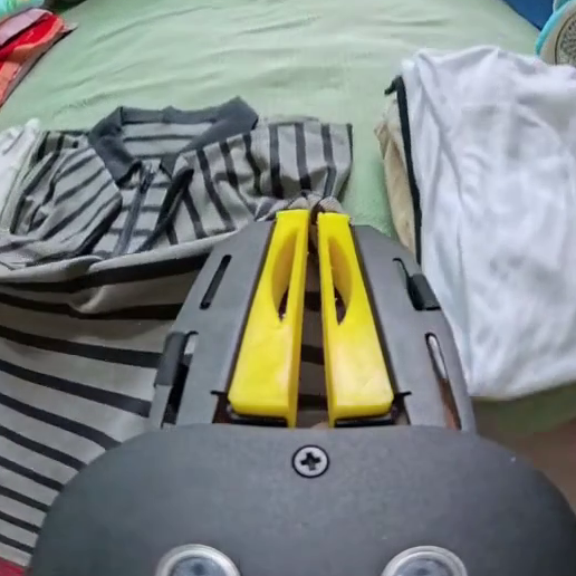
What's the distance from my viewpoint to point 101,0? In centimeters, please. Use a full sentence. The distance between the lens and point 101,0 is 88.8 cm.
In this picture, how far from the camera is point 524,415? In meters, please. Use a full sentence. Seen from the camera, point 524,415 lies at a depth of 0.326 m.
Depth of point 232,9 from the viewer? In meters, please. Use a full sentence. The distance from the camera to point 232,9 is 0.712 m.
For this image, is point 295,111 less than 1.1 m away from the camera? yes
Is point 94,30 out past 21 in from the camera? yes
